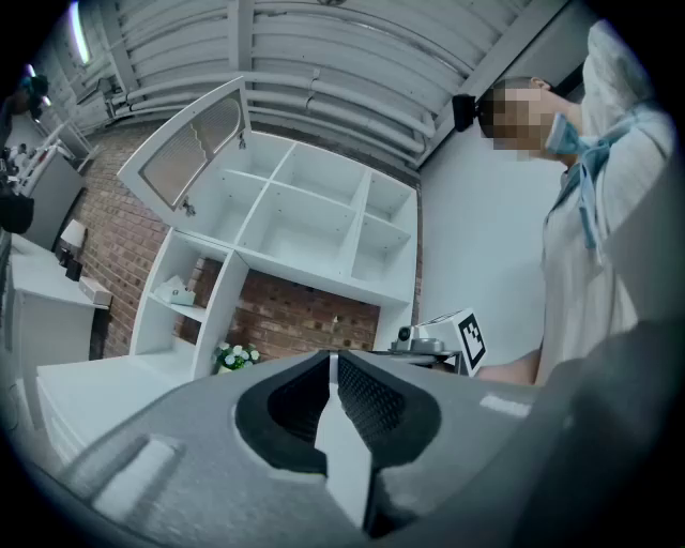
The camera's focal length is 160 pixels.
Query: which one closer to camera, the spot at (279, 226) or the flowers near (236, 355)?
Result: the flowers near (236, 355)
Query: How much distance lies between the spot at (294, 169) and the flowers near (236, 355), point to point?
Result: 99.5cm
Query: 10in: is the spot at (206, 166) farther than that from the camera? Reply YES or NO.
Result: YES
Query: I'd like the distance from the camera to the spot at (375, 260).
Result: 91.5cm
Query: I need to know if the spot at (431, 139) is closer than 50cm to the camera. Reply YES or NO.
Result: NO
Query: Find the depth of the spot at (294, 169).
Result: 84.9cm
